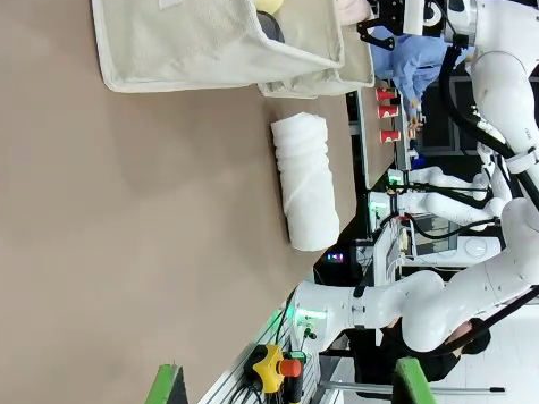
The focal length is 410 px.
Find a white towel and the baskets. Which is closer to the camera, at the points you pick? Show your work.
White towel: pixel (304, 185), depth ≈ 59.6 cm
Baskets: pixel (205, 45), depth ≈ 25.9 cm
Comparison: 25.9 < 59.6
Closer to the camera: baskets
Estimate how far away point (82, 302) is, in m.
0.279
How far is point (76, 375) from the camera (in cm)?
26.9
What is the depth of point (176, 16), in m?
0.250
